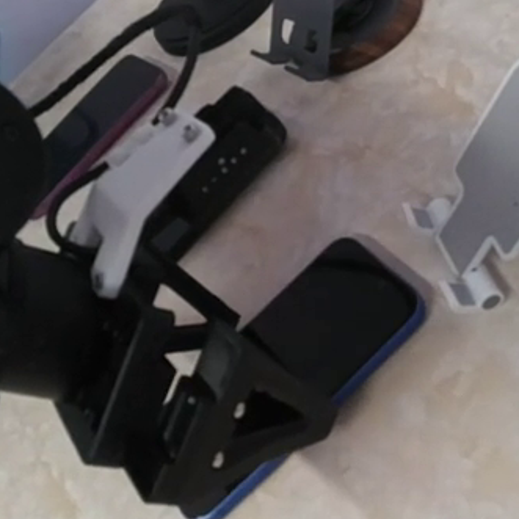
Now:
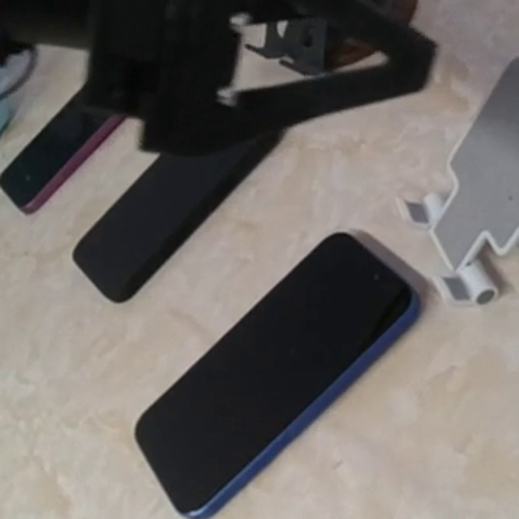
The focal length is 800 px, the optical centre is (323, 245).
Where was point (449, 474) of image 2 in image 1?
[455, 479]
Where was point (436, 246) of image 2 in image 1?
[442, 252]
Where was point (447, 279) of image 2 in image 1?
[453, 285]
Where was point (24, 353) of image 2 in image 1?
hidden
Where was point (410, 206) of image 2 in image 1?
[415, 211]
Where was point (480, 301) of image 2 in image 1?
[486, 307]
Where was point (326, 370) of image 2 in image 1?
[333, 376]
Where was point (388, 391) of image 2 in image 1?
[394, 396]
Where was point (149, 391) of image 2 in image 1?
hidden
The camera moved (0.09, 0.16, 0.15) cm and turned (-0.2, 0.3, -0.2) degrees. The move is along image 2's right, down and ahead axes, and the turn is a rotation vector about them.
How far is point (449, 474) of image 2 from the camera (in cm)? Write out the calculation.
Match in image 1: (455, 479)
Lens distortion: too large to triangulate
Estimated depth ≈ 30.8 cm
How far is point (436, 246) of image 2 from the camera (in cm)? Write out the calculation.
Match in image 1: (442, 252)
Lens distortion: small
Corrected for the turn = (442, 252) rotated by (0.2, -0.3, 0.2) degrees = (438, 250)
Shift in y = 250 - 246 = 4 px, too small to triangulate
Estimated depth ≈ 37.1 cm
